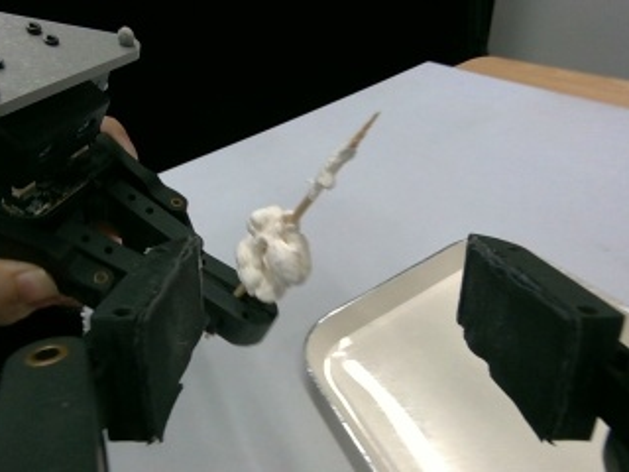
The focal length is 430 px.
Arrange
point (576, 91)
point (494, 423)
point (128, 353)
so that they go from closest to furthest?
point (128, 353) → point (494, 423) → point (576, 91)

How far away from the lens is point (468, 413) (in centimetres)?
20.8

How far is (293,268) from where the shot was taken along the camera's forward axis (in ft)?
0.507

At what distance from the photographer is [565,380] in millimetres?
68

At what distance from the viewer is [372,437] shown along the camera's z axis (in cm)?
20.9

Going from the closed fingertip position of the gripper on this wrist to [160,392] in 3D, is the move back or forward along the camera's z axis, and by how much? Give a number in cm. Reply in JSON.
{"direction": "back", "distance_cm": 3.9}

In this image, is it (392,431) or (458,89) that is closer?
(392,431)

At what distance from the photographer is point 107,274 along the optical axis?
0.162m

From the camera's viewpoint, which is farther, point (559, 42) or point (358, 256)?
point (559, 42)

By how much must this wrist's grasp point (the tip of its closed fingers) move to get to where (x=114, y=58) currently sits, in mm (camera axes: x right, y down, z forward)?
(-73, -69, 33)

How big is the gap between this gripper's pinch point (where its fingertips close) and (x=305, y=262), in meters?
0.046

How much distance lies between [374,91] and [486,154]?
225 millimetres

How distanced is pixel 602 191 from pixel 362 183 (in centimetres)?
18.3

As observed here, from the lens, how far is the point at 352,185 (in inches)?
15.61

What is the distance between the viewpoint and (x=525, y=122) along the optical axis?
0.418 meters

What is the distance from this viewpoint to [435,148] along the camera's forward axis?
41.8 cm

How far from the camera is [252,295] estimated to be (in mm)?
178

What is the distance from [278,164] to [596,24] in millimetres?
1077

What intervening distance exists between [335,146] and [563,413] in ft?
1.363

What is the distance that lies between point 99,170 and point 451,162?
307 millimetres

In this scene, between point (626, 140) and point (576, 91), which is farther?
point (576, 91)

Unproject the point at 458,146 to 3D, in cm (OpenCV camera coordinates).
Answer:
(13.6, -8.5, 41.1)

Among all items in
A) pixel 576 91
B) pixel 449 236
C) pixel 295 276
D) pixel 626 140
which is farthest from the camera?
pixel 576 91

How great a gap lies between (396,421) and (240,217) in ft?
0.779

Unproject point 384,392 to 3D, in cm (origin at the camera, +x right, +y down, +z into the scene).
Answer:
(3.6, 8.2, 22.6)

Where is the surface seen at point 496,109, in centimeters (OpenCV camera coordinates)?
(18.9, -13.2, 45.3)

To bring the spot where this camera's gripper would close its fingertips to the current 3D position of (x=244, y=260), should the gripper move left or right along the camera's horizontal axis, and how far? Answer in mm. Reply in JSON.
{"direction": "left", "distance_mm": 30}
